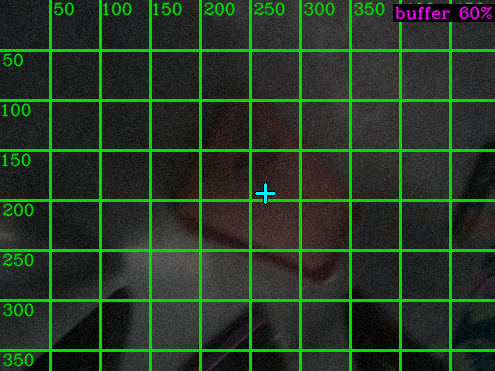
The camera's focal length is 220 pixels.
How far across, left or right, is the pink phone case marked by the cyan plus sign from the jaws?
Close to 1.8 cm right.
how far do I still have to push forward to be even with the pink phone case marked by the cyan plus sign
I'd say 5.8 cm.
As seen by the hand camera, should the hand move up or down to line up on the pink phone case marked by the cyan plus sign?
Up, toward the pink phone case marked by the cyan plus sign.
